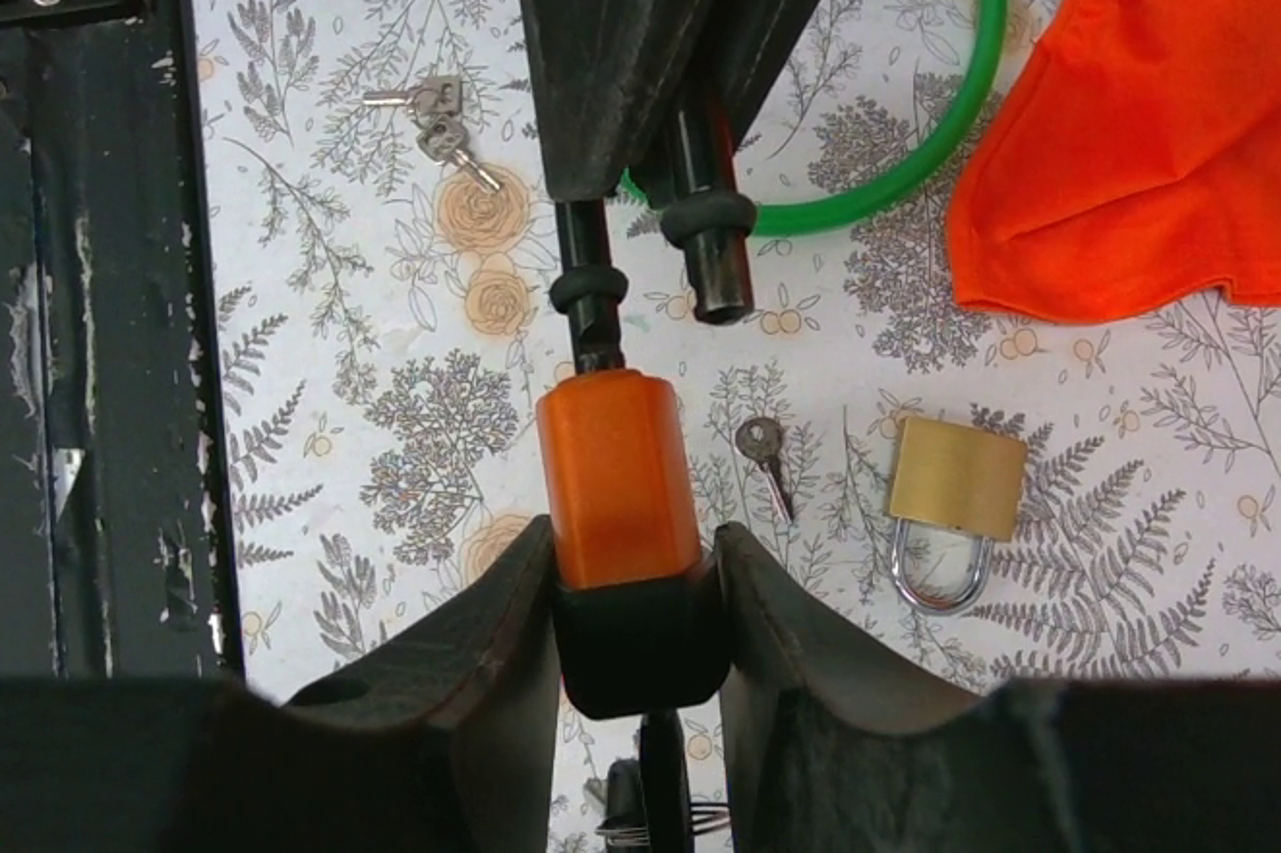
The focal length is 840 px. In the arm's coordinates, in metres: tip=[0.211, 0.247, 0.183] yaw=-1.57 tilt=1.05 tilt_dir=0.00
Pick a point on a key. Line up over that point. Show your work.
Key: pixel (442, 138)
Going straight down, the gripper lands at: (641, 539)
Error right in the picture: about -0.085 m
Error up in the picture: about 0.178 m
Picture right, in the arm's axes = (cos(yaw), sin(yaw)) = (cos(-1.57), sin(-1.57)) = (0.001, -1.000)
Picture up, in the arm's axes = (-sin(yaw), cos(yaw)) = (1.000, 0.001)
Move = error right * picture right + error up * picture up = -0.085 * (0.001, -1.000) + 0.178 * (1.000, 0.001) = (0.178, 0.085) m
Goal = tip + move = (0.211, 0.247) + (0.178, 0.085) = (0.389, 0.332) m
Length of the move = sqrt(0.178^2 + 0.085^2) = 0.197 m
Already lined up (within 0.02 m)? 0.197 >= 0.02, so no
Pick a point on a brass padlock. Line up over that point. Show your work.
Brass padlock: pixel (960, 465)
Going straight down, the gripper lands at: (641, 539)
Error right in the picture: about 0.117 m
Error up in the picture: about 0.036 m
Picture right, in the arm's axes = (cos(yaw), sin(yaw)) = (cos(-1.57), sin(-1.57)) = (0.001, -1.000)
Picture up, in the arm's axes = (-sin(yaw), cos(yaw)) = (1.000, 0.001)
Move = error right * picture right + error up * picture up = 0.117 * (0.001, -1.000) + 0.036 * (1.000, 0.001) = (0.036, -0.117) m
Goal = tip + move = (0.211, 0.247) + (0.036, -0.117) = (0.247, 0.130) m
Length of the move = sqrt(0.036^2 + (-0.117)^2) = 0.122 m
Already lined up (within 0.02 m)? 0.122 >= 0.02, so no
